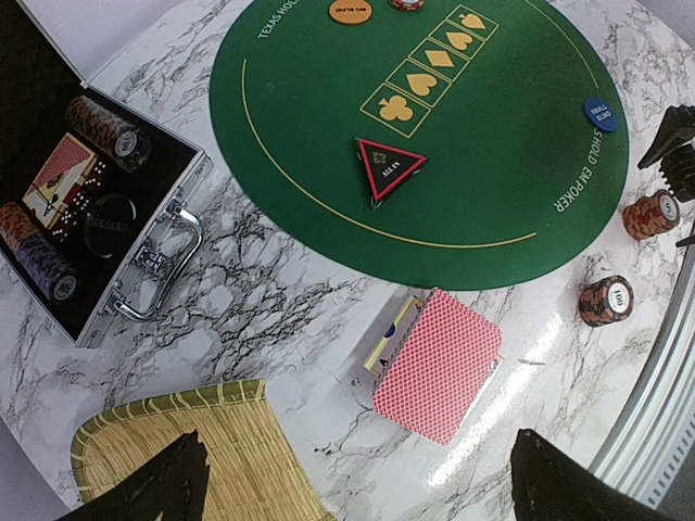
If something struck the blue disc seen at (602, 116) on its left as seen in the photo, would the blue disc move toward the middle or the edge of the frame? the edge
With x increasing to the right across the image, is the x-coordinate of the red-backed card deck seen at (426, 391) less than that of the blue disc? yes
Reading the camera's view from left to right, is the gripper reached after the red-backed card deck? no
If a gradient fades the image to black at its top edge, which of the red-backed card deck or the blue disc would be dimmed more? the blue disc
If the photo were flipped upside down, which of the red-backed card deck or the blue disc would end up nearer the top edge? the red-backed card deck
